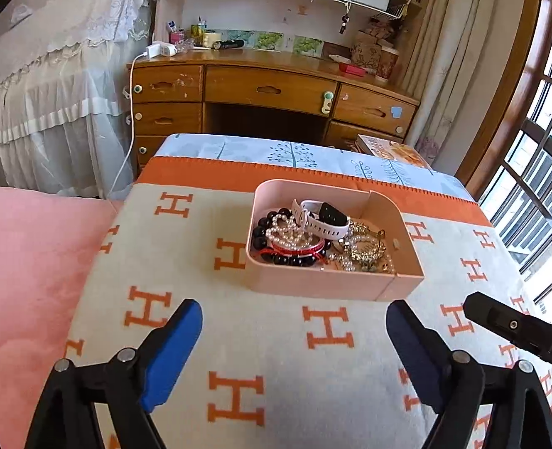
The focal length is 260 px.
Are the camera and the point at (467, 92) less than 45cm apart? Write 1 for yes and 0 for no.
0

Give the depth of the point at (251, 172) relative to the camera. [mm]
382mm.

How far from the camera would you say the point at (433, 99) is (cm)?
78.6cm.

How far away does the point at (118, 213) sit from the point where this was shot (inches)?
11.4in.

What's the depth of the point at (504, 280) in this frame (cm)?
29.0cm.

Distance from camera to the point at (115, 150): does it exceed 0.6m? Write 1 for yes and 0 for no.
1

